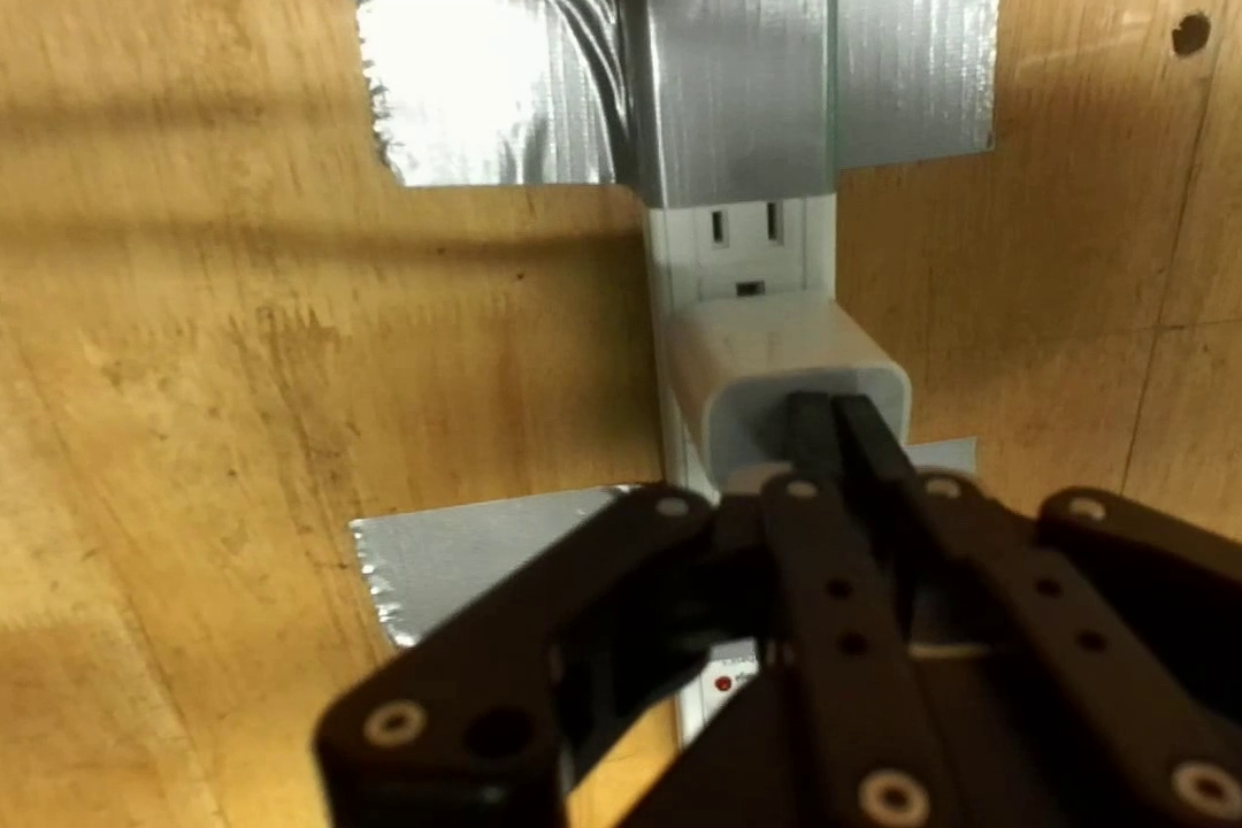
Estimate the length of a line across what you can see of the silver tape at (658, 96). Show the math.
Actual size ≈ 15.4 cm
Opposite edges: (373, 103), (991, 103)
Apparent size = 991 - 373 = 618 px
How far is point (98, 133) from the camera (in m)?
0.193
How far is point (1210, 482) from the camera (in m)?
0.286
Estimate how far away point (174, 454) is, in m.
0.229
